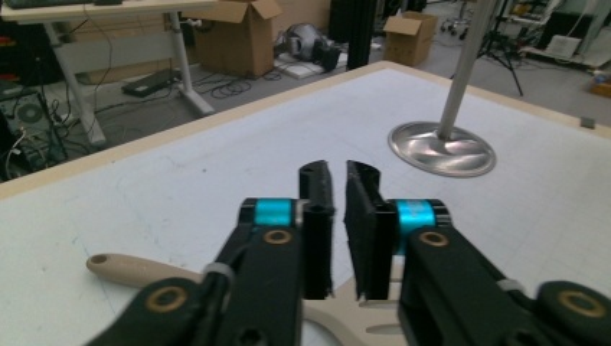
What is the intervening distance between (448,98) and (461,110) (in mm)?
175

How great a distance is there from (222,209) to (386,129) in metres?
0.288

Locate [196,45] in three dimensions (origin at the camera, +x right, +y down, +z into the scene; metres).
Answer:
(-0.845, -0.987, 2.411)

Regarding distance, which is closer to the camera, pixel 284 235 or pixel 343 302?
pixel 284 235

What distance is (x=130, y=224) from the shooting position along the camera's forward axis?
318 mm

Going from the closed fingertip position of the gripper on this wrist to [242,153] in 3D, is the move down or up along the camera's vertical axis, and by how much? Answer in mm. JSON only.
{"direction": "up", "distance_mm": 34}

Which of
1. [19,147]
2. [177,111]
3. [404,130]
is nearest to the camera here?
[404,130]

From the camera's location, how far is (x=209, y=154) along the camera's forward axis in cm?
42.3

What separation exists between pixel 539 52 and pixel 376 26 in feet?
5.275

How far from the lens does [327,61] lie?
2.488 meters

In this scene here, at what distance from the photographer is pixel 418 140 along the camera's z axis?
0.452 metres

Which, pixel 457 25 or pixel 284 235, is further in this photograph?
pixel 457 25

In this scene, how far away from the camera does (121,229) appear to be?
1.022 feet

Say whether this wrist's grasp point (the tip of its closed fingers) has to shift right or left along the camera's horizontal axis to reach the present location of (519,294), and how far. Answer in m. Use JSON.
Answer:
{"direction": "right", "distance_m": 0.028}

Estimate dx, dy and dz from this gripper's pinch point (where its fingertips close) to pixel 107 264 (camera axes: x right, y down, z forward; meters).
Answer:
(-0.176, 0.069, 0.146)

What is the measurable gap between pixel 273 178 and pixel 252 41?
2.082 m

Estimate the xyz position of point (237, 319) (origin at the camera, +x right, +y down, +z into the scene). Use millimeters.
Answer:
(-10, 22, 47)

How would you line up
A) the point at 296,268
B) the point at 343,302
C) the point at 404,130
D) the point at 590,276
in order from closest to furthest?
the point at 296,268, the point at 343,302, the point at 590,276, the point at 404,130

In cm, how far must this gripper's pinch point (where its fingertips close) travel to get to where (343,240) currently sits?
20.6

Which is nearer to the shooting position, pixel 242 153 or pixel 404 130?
pixel 242 153

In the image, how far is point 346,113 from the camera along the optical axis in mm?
535

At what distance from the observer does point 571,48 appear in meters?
2.839

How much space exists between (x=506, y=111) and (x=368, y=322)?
0.501 meters

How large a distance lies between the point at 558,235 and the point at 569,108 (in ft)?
7.944

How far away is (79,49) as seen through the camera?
1591mm

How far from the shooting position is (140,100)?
203.1 centimetres

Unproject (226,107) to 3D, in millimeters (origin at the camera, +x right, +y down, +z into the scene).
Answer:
(-498, -413, 1974)
